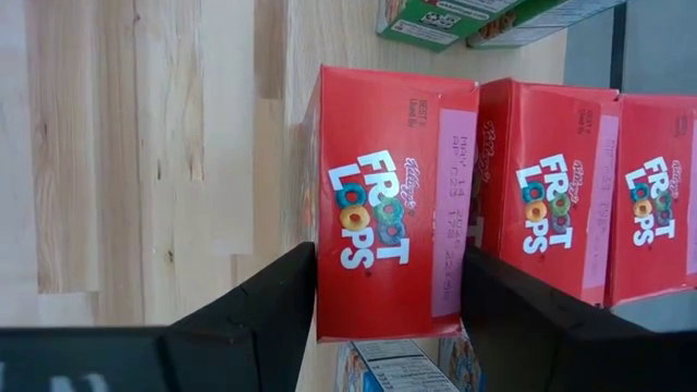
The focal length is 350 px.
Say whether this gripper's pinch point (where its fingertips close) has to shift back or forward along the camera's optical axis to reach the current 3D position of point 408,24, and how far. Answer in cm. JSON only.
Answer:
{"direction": "forward", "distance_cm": 7.9}

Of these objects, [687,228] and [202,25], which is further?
[202,25]

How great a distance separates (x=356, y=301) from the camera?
91 mm

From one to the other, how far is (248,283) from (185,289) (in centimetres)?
29.5

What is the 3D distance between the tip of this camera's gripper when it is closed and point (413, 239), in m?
0.02

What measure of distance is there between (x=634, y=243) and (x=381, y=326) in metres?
0.09

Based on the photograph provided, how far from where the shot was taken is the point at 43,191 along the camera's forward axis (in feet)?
0.95

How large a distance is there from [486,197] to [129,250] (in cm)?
32.2

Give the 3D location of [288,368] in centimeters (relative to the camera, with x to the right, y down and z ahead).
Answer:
(-1.4, 3.8, 7.8)

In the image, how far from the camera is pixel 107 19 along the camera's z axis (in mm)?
294

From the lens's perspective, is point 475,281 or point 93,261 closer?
point 475,281

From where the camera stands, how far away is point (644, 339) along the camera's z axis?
0.145ft

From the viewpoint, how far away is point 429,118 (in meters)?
0.09

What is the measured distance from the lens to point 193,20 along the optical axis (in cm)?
31.3

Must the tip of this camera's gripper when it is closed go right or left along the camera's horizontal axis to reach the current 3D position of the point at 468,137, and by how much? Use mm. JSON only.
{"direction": "right", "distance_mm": 21}

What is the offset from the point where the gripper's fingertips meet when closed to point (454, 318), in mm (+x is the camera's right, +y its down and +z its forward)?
(18, 14, -12)

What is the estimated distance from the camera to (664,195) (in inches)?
4.63

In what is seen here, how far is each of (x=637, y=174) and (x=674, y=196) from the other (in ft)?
0.06

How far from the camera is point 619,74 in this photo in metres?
1.32

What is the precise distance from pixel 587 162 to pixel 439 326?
0.218 feet

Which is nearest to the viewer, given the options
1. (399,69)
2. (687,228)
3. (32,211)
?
(687,228)

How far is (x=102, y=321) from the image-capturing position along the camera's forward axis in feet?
1.02

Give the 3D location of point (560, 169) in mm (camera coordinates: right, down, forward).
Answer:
(61, -9, 102)

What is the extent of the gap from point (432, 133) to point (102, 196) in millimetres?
320

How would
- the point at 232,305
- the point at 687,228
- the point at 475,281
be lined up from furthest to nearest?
1. the point at 687,228
2. the point at 475,281
3. the point at 232,305

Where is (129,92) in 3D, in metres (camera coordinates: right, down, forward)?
(-0.193, -0.094, 0.303)

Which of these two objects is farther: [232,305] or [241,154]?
[241,154]
